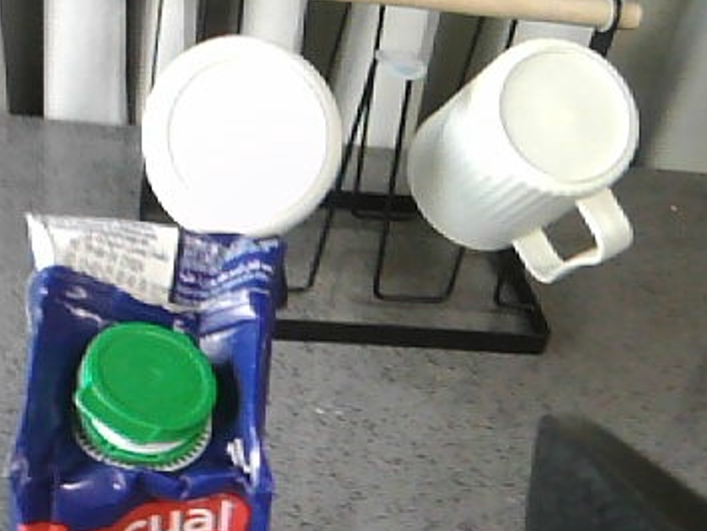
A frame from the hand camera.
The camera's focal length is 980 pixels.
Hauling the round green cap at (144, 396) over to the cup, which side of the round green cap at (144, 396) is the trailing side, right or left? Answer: left
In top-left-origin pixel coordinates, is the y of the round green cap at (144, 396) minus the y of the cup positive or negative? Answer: positive
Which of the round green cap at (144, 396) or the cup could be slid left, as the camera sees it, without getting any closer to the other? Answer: the round green cap
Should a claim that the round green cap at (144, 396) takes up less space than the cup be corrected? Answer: no
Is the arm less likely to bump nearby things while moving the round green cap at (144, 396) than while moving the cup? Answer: yes
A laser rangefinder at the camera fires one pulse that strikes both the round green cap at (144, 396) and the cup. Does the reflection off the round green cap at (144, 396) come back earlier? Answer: yes
